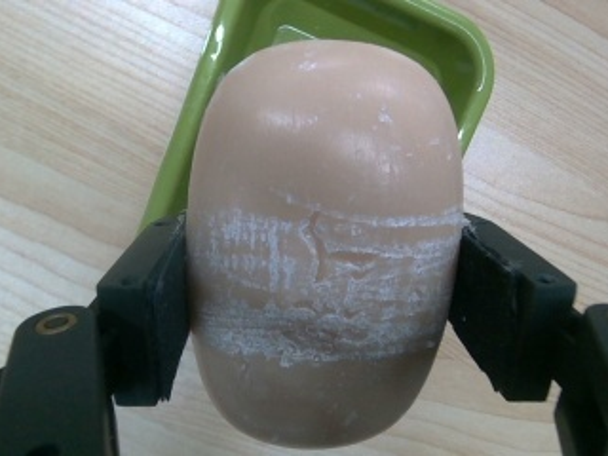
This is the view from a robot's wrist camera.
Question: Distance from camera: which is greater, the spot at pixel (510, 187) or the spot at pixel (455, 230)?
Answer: The spot at pixel (510, 187)

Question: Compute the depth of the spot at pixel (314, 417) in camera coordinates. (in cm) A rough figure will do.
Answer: Around 8 centimeters

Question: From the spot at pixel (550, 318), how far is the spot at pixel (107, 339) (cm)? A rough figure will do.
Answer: Around 7 centimeters

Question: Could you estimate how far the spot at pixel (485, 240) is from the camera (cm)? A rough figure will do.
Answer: Around 8 centimeters

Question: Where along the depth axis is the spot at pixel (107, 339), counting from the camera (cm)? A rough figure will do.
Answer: Around 7 centimeters

